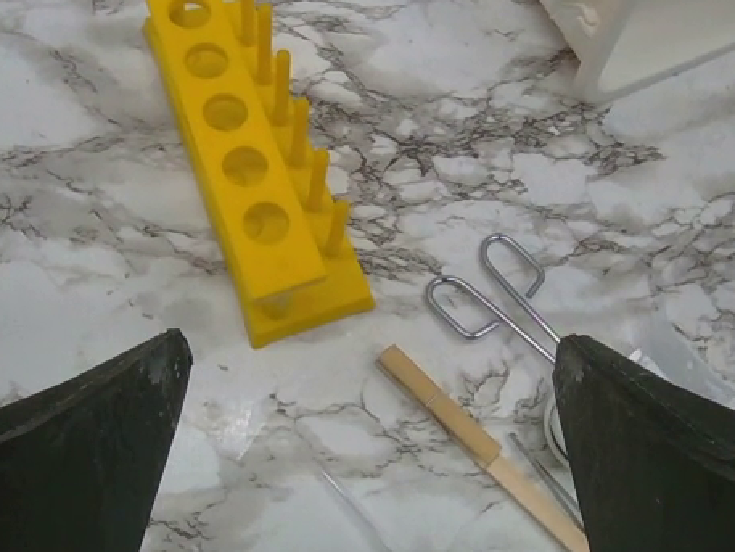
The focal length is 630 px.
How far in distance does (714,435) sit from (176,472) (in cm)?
32.0

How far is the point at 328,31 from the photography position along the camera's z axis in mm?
456

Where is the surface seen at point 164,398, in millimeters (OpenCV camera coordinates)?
(-44, 27, 141)

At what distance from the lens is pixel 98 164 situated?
0.40m

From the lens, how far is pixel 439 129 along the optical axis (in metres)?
0.45

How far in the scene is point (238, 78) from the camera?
1.078ft

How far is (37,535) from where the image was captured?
92mm

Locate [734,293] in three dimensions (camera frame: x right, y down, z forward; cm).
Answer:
(26.6, 1.3, 44.0)

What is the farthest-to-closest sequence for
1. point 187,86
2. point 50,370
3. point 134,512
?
1. point 50,370
2. point 187,86
3. point 134,512

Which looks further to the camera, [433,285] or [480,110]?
[480,110]

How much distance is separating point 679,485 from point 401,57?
0.42 metres

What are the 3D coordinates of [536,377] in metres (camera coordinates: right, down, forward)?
(0.108, 0.065, 0.398)

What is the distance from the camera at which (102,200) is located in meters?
0.39

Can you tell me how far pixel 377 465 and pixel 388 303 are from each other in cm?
9.9

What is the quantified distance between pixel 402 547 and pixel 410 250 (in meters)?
0.18

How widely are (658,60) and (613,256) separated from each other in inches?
6.83

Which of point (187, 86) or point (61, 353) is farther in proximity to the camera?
point (61, 353)

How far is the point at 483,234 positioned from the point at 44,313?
10.76 inches

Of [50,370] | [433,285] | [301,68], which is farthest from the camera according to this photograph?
[301,68]

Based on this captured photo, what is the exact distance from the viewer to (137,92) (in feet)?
1.37

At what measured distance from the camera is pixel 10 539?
85mm

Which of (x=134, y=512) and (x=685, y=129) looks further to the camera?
(x=685, y=129)

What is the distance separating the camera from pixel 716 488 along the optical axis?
7.3 cm
